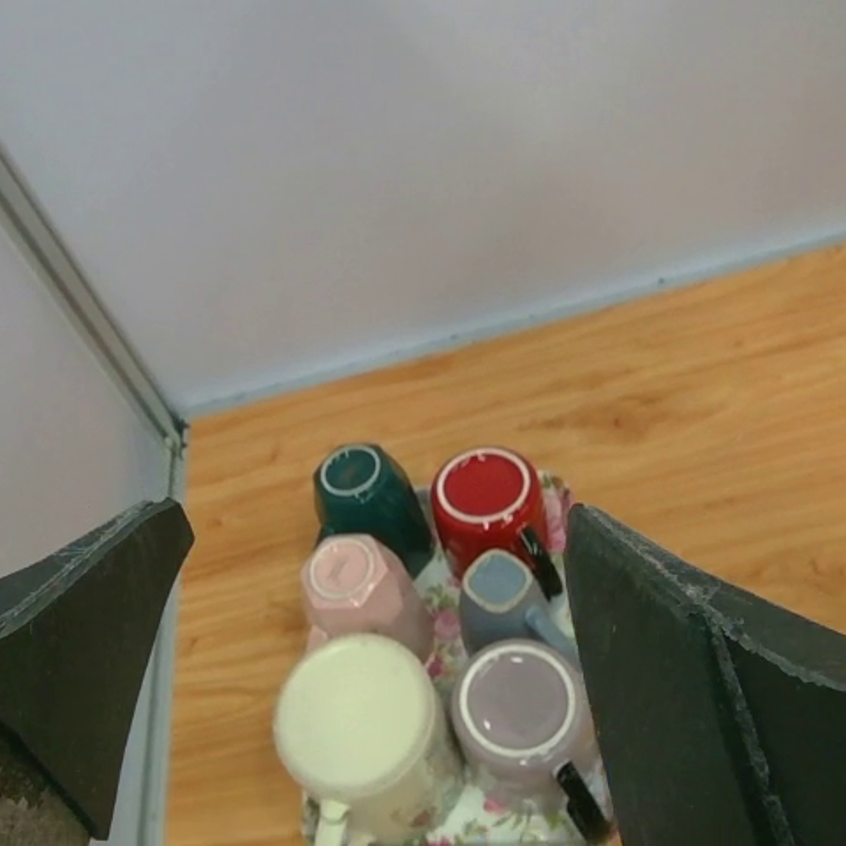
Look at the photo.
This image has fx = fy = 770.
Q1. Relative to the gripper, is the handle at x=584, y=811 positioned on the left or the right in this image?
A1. right

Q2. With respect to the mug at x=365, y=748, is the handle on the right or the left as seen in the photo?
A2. right

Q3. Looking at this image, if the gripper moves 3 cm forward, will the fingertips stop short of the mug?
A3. Yep.

